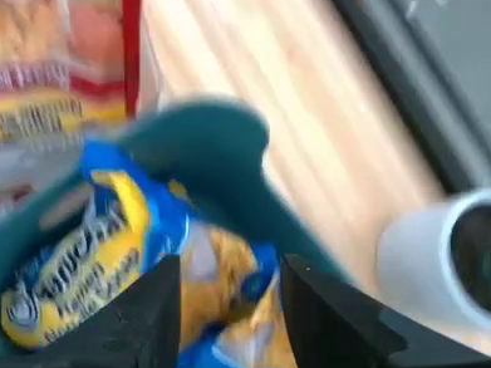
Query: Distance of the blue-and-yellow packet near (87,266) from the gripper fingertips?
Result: approximately 9.9 cm
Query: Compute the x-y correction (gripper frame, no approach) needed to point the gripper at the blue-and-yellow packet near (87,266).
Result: 6.1 cm left / 3.8 cm down
